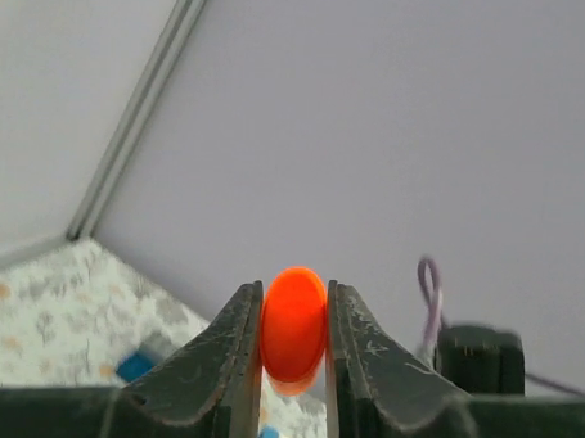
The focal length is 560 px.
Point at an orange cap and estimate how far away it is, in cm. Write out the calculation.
Location: (296, 305)
Endpoints: (293, 267), (293, 394)
Size in pixels = 394 − 267 = 127 px
Actual size ≈ 2.9 cm
Depth = focal length × actual size / size in pixels = 560 × 2.9 / 127 = 12.8 cm
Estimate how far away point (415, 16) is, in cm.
70.6
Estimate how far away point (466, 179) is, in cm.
73.2
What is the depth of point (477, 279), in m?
0.755
